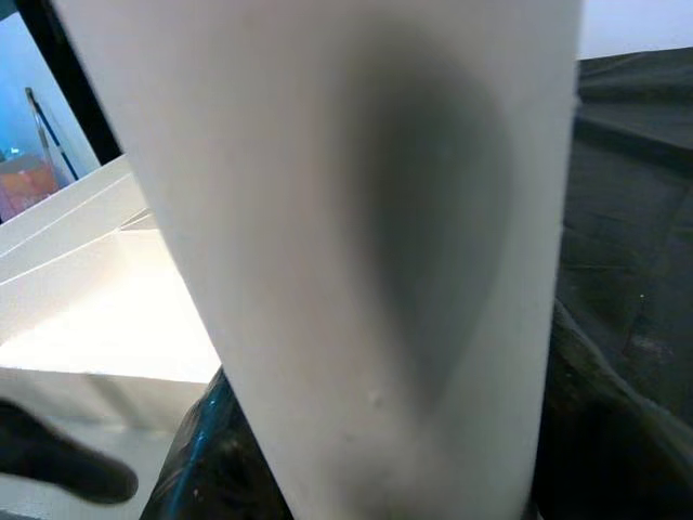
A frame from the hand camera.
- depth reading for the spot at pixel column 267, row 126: 4.4 centimetres.
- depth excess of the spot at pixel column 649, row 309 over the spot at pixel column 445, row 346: 20.7 centimetres.
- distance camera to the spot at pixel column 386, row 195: 4.7 centimetres.
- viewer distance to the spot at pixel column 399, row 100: 4.3 centimetres.
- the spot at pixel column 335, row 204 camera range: 4.7 centimetres.
